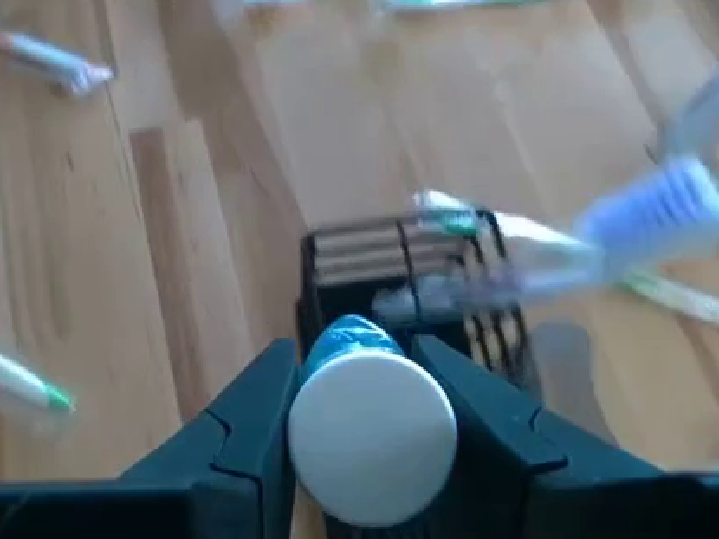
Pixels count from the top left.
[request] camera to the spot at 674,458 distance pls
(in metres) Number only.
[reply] 0.292
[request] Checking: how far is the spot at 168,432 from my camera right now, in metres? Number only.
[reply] 0.272
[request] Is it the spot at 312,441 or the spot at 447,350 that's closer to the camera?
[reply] spot at 312,441
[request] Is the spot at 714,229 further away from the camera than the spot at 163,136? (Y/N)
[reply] N.
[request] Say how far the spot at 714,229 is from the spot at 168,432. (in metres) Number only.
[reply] 0.242
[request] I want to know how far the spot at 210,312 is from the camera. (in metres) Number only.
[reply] 0.294
